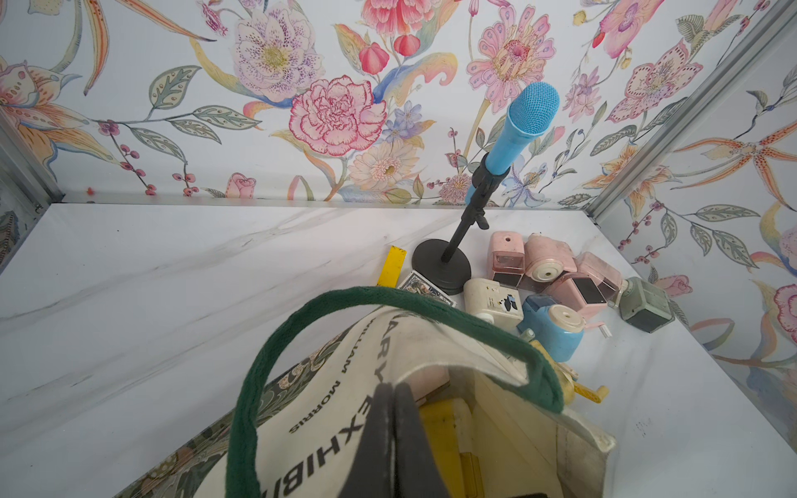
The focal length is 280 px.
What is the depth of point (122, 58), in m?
0.35
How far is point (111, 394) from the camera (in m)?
0.29
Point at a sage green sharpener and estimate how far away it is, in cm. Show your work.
Position in the image: (646, 312)
Opposite edges: (637, 327), (656, 287)
Apparent span = sqrt((656 - 637)**2 + (327 - 287)**2) = 44 px
Physical span ~ 8.3 cm
Distance from the camera = focal length * physical span / apparent span = 280 * 8.3 / 44 = 52.8 cm
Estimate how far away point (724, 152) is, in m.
0.57
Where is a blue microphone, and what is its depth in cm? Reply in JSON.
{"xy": [535, 106], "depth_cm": 28.5}
